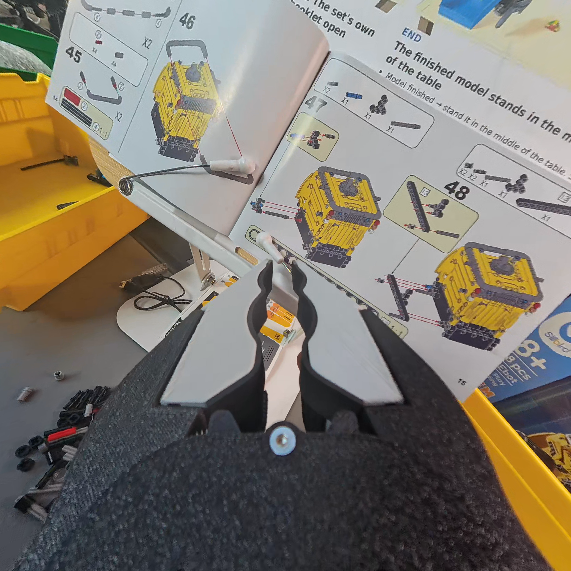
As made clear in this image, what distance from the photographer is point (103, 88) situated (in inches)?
6.64

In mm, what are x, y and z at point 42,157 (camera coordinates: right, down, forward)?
(-382, -202, 377)

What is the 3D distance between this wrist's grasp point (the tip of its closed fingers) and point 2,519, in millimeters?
250

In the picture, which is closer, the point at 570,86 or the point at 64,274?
the point at 570,86

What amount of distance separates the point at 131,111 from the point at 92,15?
6.3 cm

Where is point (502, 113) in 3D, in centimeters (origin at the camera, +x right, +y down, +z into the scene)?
(11.4, -9.1, 12.6)

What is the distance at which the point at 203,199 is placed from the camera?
0.16 meters

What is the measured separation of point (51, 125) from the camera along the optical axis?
37.3 centimetres

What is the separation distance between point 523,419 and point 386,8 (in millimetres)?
395

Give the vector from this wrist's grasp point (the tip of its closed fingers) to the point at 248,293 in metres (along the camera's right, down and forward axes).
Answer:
(-0.016, 0.018, -0.049)

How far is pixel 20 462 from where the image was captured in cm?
17.2

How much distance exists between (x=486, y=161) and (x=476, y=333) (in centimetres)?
9.7

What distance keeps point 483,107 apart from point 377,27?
73mm

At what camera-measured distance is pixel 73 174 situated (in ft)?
1.25

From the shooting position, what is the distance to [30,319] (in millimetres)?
237

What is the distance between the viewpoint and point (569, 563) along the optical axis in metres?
0.21

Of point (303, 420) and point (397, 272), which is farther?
point (303, 420)

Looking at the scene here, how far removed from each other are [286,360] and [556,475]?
310mm

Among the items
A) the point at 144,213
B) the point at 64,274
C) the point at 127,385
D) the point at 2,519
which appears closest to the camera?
the point at 127,385

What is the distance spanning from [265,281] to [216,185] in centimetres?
8.5

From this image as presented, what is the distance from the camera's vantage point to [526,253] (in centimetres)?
13.1

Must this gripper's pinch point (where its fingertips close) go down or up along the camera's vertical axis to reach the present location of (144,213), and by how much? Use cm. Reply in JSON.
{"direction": "up", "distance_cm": 9.7}

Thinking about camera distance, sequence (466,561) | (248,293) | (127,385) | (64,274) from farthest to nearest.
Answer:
(64,274)
(248,293)
(127,385)
(466,561)

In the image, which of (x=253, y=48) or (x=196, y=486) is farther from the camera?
(x=253, y=48)

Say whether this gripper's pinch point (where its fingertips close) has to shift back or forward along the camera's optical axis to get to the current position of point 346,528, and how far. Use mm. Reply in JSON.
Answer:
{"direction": "back", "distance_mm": 112}

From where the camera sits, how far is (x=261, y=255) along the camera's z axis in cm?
16.7

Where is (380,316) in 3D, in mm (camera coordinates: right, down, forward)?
(61, 20, 154)
